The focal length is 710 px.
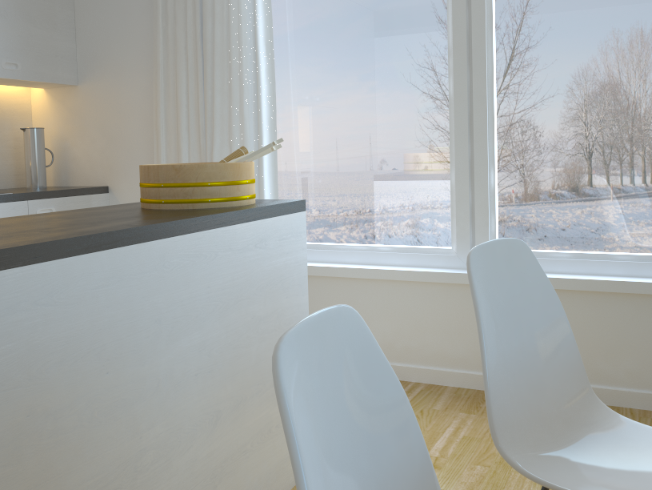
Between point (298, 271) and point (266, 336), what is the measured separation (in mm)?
290

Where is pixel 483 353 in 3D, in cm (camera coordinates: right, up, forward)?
(32, -22, 148)

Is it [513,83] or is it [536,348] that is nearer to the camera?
[536,348]

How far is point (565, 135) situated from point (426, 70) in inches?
27.9

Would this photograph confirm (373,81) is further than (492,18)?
Yes

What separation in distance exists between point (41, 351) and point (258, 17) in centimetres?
250

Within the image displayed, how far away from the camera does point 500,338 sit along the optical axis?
1.58 metres

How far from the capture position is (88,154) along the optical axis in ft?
13.6

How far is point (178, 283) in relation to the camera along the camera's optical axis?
1.80 metres

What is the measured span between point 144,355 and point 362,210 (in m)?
2.02

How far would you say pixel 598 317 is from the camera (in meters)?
3.08

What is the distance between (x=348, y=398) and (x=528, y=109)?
2494mm

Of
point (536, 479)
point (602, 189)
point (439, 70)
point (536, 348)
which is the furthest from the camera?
point (439, 70)

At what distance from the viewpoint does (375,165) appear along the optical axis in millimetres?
3506

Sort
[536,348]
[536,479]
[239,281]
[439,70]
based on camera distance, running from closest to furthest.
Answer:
[536,479] → [536,348] → [239,281] → [439,70]

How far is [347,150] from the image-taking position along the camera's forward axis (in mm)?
3558

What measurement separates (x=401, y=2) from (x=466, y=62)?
0.45m

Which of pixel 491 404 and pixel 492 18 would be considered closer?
pixel 491 404

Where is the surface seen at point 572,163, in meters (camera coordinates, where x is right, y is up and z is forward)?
(1.08, 0.36, 3.12)

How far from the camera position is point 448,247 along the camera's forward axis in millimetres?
3409

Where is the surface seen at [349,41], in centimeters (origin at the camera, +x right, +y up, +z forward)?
(12, 102, 348)

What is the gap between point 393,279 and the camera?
340 cm

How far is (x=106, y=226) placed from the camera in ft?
5.46
